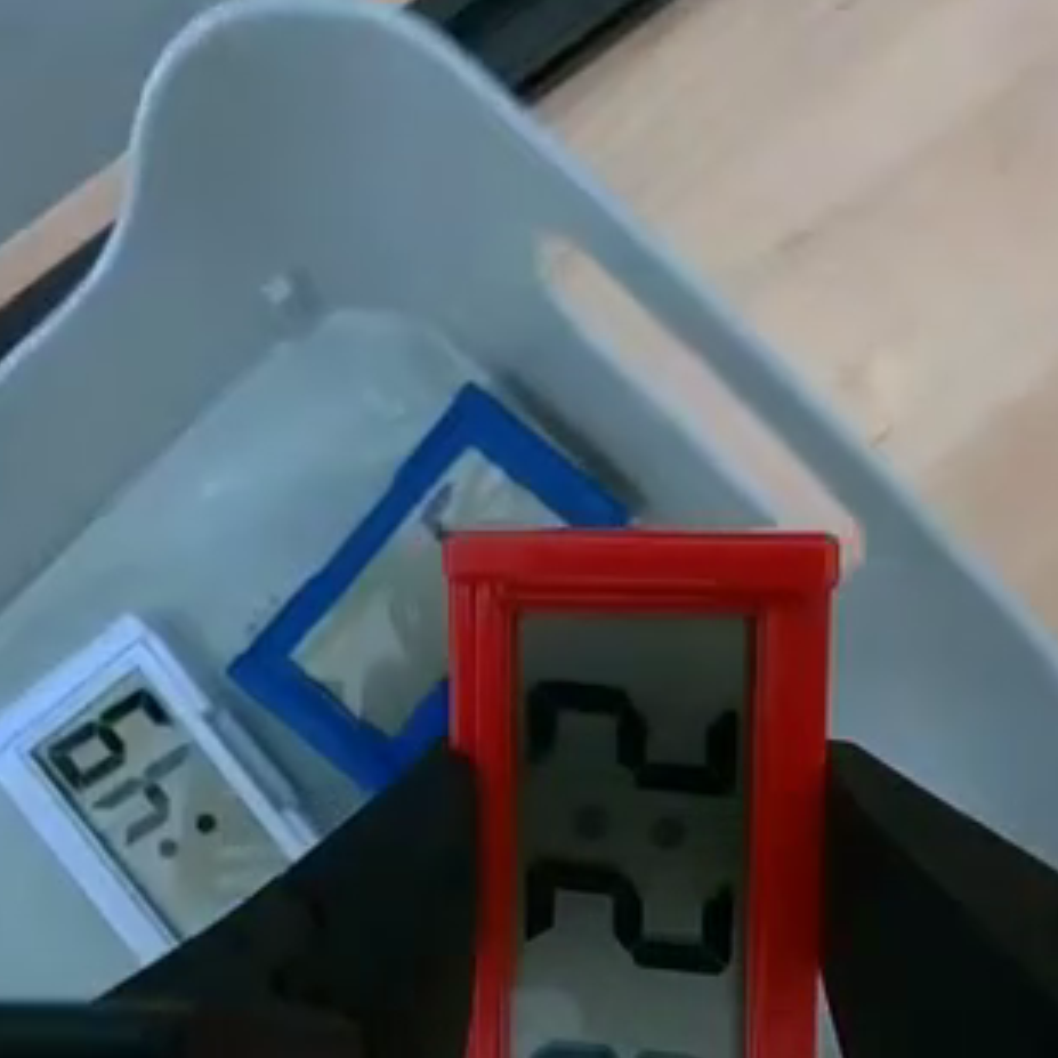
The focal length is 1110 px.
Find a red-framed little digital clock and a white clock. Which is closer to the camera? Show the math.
Red-framed little digital clock: pixel (635, 635), depth ~ 10.0 cm
White clock: pixel (148, 789), depth ~ 18.8 cm
Depths: 10.0 < 18.8
Answer: red-framed little digital clock
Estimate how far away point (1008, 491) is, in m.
0.211
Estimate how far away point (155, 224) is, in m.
0.156
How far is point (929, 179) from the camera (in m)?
0.214
